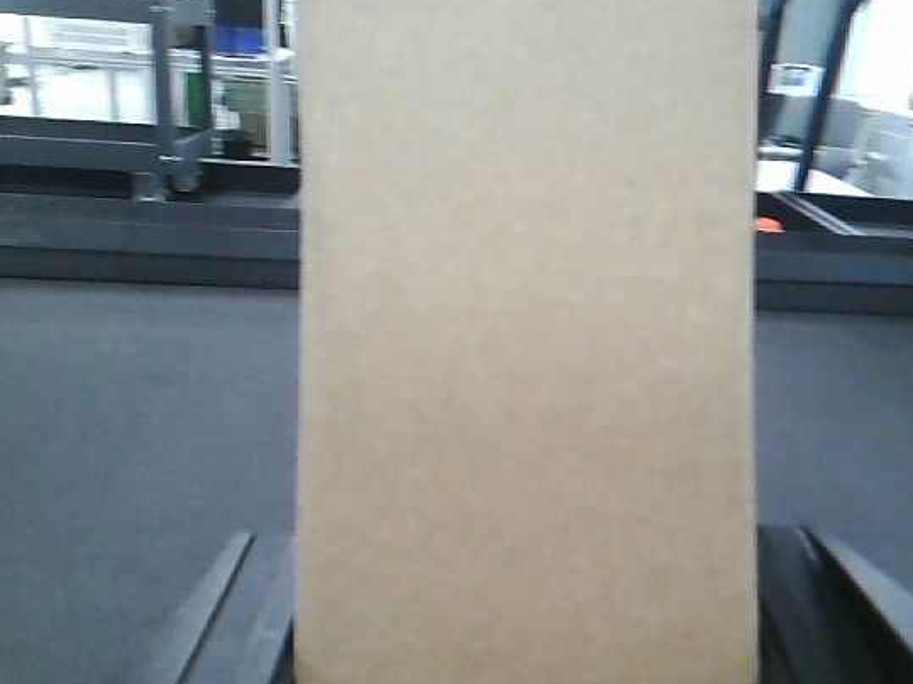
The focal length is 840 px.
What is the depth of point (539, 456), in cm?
8.6
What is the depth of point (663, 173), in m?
0.086
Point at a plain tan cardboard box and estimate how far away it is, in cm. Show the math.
Location: (527, 617)
Opposite edges: (304, 384), (751, 384)
Size in the image = 751 - 304 = 447 px
Physical size ≈ 4.6 cm
Depth = focal length × physical size / size in the image = 840 × 4.6 / 447 = 8.6 cm
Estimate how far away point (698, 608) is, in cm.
8.6
